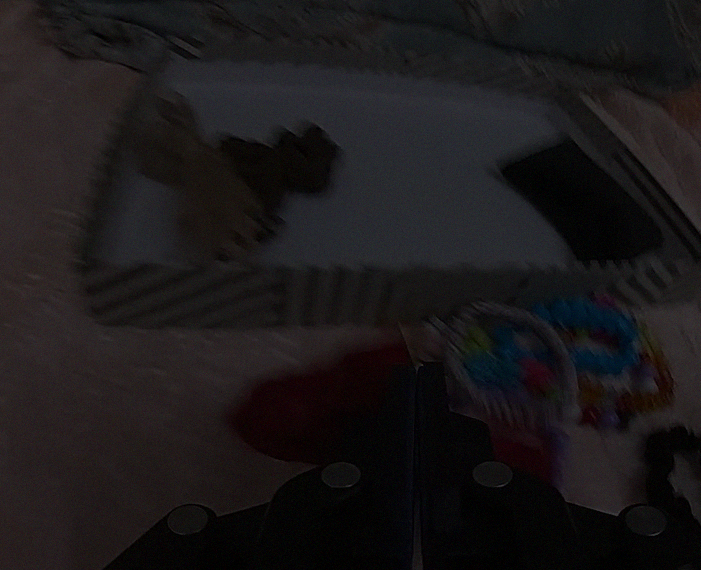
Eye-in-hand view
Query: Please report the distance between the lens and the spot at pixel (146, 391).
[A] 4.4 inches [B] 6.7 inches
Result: [B] 6.7 inches
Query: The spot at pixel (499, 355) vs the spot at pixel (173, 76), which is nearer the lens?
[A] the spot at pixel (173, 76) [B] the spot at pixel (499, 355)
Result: [B] the spot at pixel (499, 355)
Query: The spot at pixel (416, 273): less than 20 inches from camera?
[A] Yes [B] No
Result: [A] Yes
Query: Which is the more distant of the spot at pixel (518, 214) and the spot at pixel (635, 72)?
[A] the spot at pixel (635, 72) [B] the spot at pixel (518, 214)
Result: [A] the spot at pixel (635, 72)
